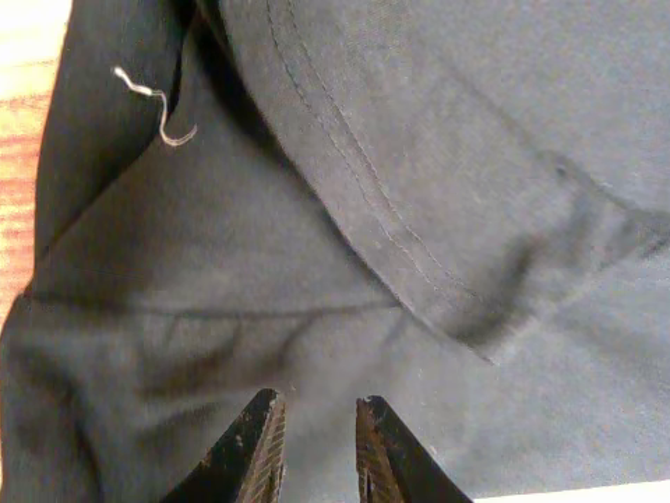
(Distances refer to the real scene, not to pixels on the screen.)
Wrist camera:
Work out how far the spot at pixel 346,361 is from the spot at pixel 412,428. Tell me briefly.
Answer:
Straight line: 4.0 centimeters.
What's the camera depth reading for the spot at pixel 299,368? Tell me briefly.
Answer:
15.5 centimeters or so.
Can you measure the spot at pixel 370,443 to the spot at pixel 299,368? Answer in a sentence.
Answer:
It comes to 7.6 centimeters.
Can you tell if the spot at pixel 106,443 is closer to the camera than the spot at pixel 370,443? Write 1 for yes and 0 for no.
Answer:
0
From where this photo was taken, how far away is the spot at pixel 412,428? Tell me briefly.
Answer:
17.1 centimeters.
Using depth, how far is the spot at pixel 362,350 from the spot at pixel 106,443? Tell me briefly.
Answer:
About 8.9 centimeters.
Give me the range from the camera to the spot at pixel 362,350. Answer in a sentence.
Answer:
That's 15.9 centimeters.
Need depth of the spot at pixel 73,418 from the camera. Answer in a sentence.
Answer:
The depth is 13.9 centimeters.
